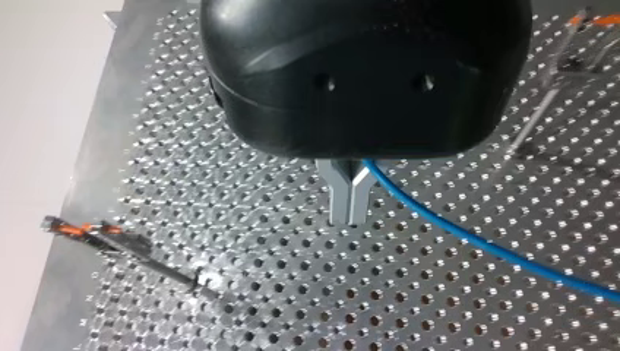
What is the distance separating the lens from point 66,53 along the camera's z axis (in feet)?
4.562

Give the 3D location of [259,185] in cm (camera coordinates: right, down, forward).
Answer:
(-5.0, 0.0, 40.7)

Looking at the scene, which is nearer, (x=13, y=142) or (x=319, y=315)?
(x=319, y=315)

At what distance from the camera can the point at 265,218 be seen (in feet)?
1.300

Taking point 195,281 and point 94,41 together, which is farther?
point 94,41

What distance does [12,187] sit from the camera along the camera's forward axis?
1.245 metres

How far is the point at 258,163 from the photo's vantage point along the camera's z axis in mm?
415

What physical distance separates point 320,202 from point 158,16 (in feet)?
0.940

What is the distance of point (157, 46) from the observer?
1.569ft

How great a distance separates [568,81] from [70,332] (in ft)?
1.387

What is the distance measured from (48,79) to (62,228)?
1362 millimetres

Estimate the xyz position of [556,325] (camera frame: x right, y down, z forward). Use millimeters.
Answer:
(186, 108, 342)

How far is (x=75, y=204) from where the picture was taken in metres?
0.416

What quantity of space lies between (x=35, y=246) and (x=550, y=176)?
1.242m

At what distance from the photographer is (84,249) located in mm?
398

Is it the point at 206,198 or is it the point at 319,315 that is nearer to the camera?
the point at 319,315

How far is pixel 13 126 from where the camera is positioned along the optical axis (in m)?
1.314
